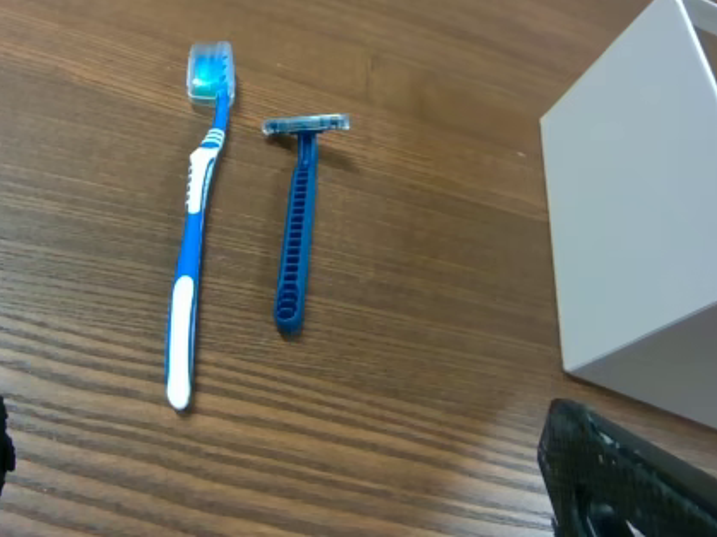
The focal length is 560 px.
Question: Compute the x-y correction (end-effector frame, no approach) needed to point the gripper at the blue-and-white toothbrush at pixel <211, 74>. Measure in cm. Roughly is fine. Answer in JSON. Use signs: + is left and up.
Answer: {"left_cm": 3, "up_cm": 2}

Question: I'm aiming for the blue disposable razor at pixel <305, 127>: left or right from here? Answer in JSON.
Answer: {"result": "right"}

Question: Please estimate how far the blue-and-white toothbrush lies ahead of the gripper tips along its pointing axis. Measure in cm. Roughly is fine. Answer in JSON.
Answer: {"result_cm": 22}

